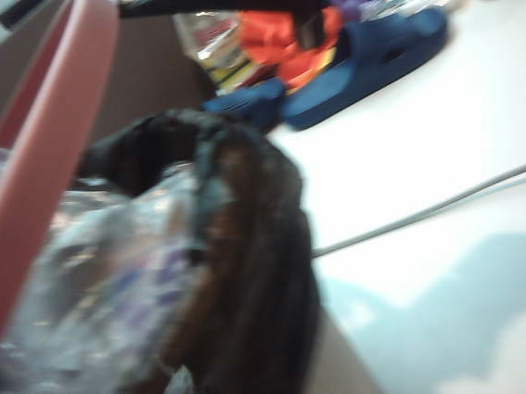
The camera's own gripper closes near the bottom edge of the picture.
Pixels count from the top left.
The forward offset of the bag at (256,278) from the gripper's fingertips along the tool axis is 5.5 cm.
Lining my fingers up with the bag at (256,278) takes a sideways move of 1.6 cm right.
